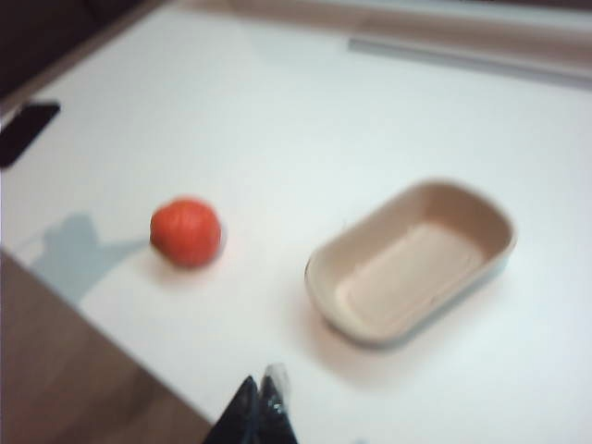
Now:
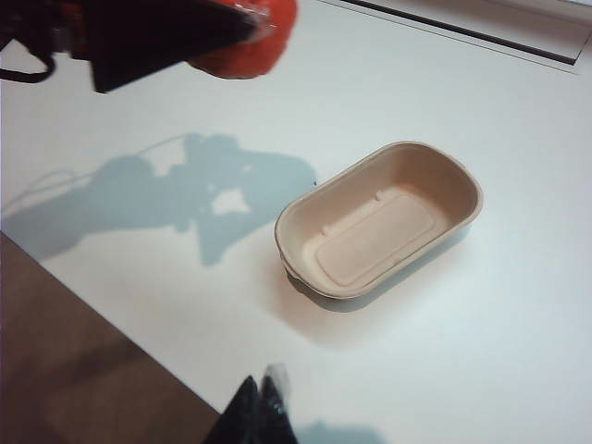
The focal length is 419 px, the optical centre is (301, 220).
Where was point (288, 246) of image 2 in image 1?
[319, 290]
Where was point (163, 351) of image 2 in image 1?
[201, 400]
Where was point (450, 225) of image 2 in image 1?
[485, 260]
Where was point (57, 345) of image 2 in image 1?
[106, 391]
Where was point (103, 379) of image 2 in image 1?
[150, 425]
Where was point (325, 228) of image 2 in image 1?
[356, 268]
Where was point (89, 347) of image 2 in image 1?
[136, 392]
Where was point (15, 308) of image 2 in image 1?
[67, 355]
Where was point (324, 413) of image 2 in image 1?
out of view
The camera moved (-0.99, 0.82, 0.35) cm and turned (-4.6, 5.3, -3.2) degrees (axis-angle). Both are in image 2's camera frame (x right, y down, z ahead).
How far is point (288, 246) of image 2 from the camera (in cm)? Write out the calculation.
In image 1: (319, 290)
Lens distortion: small
With the camera's turn undone = (319, 290) rotated by (4.6, -5.3, 3.2) degrees = (277, 256)
Shift in x = 277 − 288 = -11 px
Pixels from centre = 277 − 301 = -24 px
Depth = (focal length × move right − pixels from centre × move ahead) / shift = (419 × (-0.99) − (-24) × 0.35) / (-11) = (-414.81 − (-8.4)) / (-11) = -406.41 / (-11) = 36.9 cm
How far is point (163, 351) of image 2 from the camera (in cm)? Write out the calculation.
In image 1: (201, 400)
Lens distortion: small
With the camera's turn undone = (201, 400) rotated by (4.6, -5.3, 3.2) degrees = (154, 359)
Shift in x = 154 − 163 = -9 px, too small to triangulate
Estimated depth ≈ 37.6 cm
